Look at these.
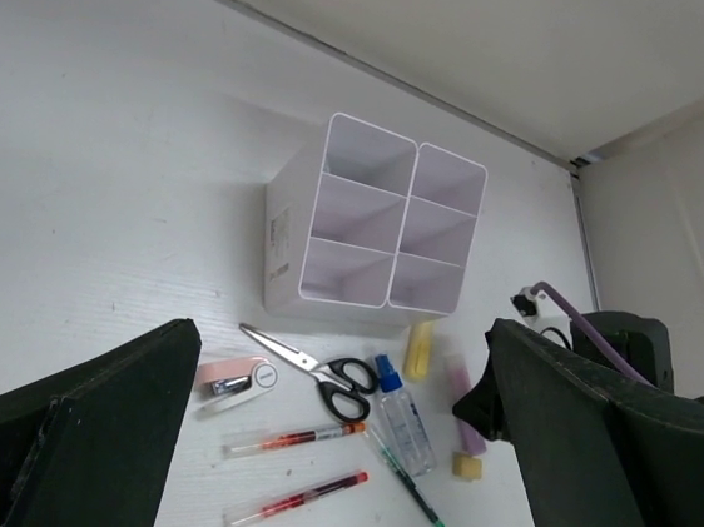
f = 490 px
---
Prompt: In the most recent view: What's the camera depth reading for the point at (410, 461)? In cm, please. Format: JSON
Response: {"answer_cm": 49.5}

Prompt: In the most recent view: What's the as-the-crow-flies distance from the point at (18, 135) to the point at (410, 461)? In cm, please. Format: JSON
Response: {"answer_cm": 45.7}

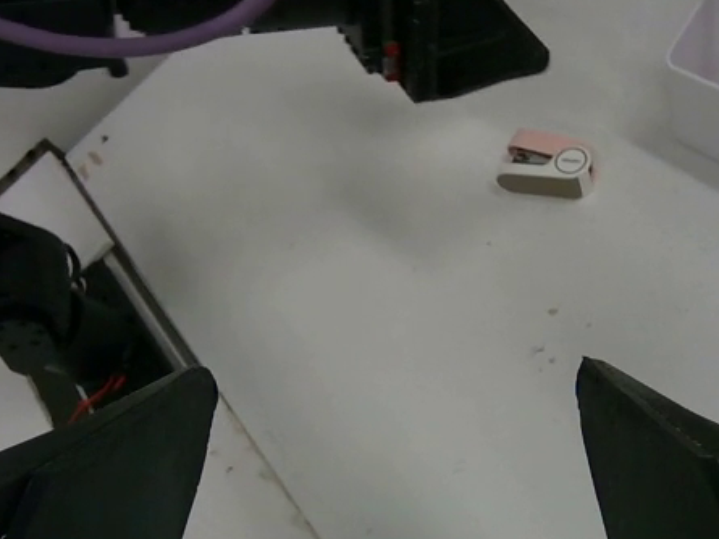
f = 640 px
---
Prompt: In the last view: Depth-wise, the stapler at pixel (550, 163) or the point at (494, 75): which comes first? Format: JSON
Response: {"answer": "point at (494, 75)"}

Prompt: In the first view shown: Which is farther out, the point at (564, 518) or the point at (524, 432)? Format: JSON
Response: {"answer": "point at (524, 432)"}

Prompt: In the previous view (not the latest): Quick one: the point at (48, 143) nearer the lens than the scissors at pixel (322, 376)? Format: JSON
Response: {"answer": true}

